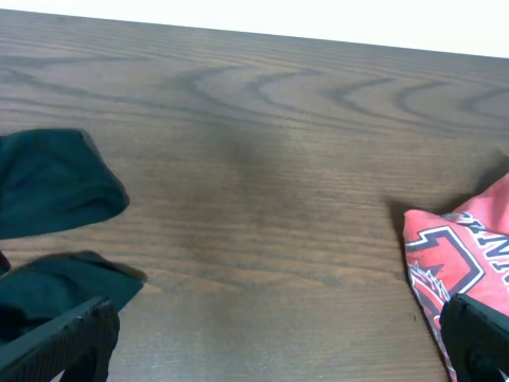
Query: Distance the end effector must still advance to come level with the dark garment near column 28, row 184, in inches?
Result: approx. 8.7 inches
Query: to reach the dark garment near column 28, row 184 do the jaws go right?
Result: nope
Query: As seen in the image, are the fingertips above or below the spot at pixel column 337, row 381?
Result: above
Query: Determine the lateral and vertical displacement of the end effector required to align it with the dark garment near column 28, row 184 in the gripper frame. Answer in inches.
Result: left: 9.4 inches, down: 2.5 inches
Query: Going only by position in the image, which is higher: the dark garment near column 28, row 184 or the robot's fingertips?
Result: the dark garment near column 28, row 184
